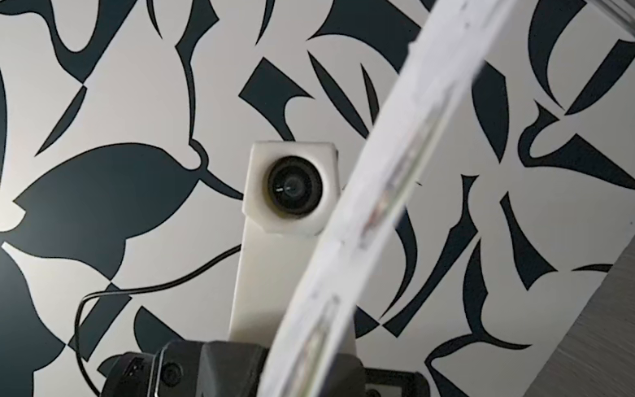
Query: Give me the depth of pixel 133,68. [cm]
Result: About 65 cm.
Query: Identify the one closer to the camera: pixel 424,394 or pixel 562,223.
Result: Pixel 424,394.
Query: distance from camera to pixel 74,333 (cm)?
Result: About 67 cm.
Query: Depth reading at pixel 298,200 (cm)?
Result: About 19 cm.
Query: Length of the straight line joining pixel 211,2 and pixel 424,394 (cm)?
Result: About 57 cm.
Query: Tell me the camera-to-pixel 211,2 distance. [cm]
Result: About 66 cm.
